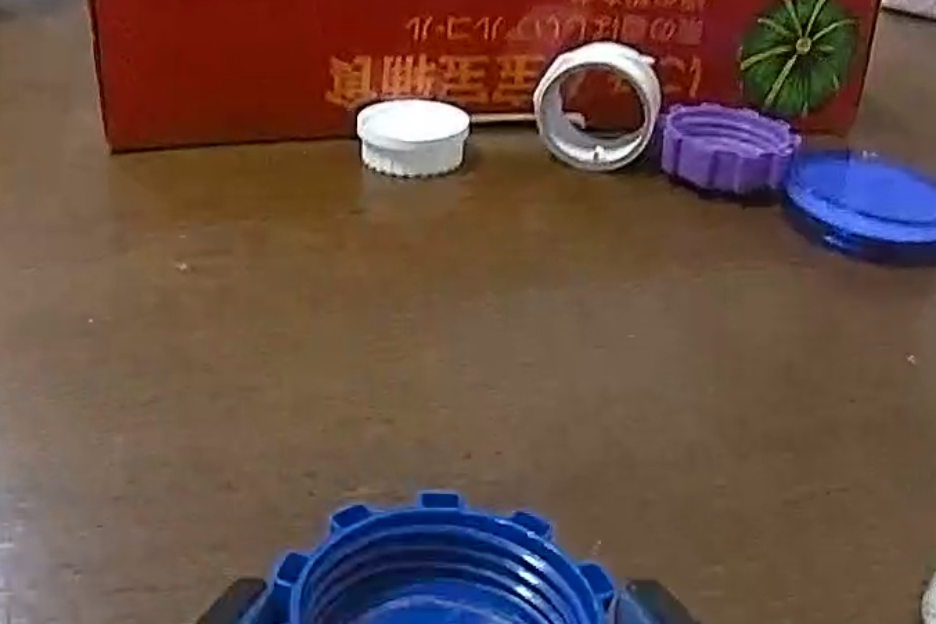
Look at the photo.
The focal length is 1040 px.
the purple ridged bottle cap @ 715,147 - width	4.8 centimetres
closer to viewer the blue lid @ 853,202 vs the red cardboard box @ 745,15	The blue lid
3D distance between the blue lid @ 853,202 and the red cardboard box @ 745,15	10.3 centimetres
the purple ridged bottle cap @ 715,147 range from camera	35.5 centimetres
